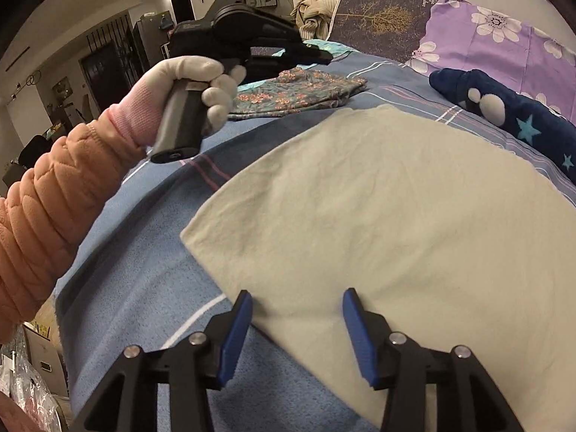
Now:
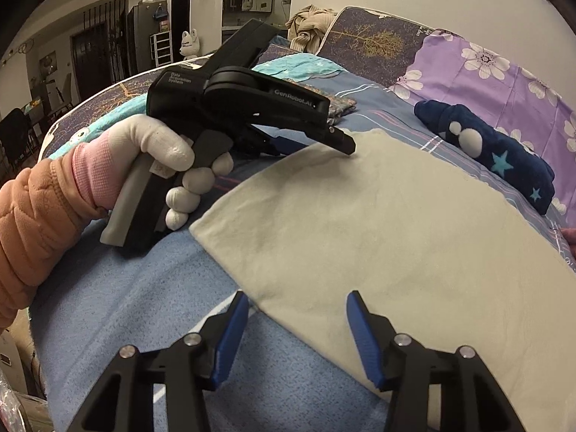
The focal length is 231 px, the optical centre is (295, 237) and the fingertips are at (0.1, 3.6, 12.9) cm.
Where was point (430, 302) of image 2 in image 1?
[436, 296]
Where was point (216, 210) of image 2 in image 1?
[200, 216]
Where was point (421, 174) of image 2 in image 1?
[433, 149]
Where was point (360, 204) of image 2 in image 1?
[355, 193]
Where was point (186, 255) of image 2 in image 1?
[176, 261]
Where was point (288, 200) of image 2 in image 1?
[274, 197]
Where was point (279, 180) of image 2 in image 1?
[265, 176]
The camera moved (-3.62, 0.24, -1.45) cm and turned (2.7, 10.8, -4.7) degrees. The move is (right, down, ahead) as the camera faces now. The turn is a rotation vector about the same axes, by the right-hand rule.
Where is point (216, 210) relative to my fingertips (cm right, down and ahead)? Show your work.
Same point in image 1: (200, 216)
Lens distortion: small
Corrected for the turn = (200, 216) rotated by (-2.7, -10.8, 4.7) degrees = (147, 215)
Parallax in x = 147 - 216 = -69 px
Pixels from centre = 147 - 295 = -148 px
Depth = (focal length * move right - pixels from centre * move ahead) / parallax = (231 * (-3.62) - (-148) * (-1.45)) / (-69) = (-836.22 - 214.6) / (-69) = -1050.82 / (-69) = 15.2 cm
Right of the camera ≈ -5.5 cm
Down from the camera ≈ -1.9 cm
Offset = (right, down, depth) - fingertips = (-5.5, -1.9, 15.2) - (0.1, 3.6, 12.9) = (-5.6, -5.5, 2.3) cm
If I closed now, would that point be between the fingertips? no
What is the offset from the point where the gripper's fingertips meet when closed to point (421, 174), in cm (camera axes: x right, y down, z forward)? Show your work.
Same point in image 1: (433, 149)
Lens distortion: too large to triangulate
Depth ≈ 22.6 cm
Right of the camera ≈ 14.2 cm
Down from the camera ≈ -7.1 cm
Offset = (right, down, depth) - fingertips = (14.2, -7.1, 22.6) - (0.1, 3.6, 12.9) = (14.1, -10.7, 9.7) cm
If I closed now, would that point be between the fingertips? no
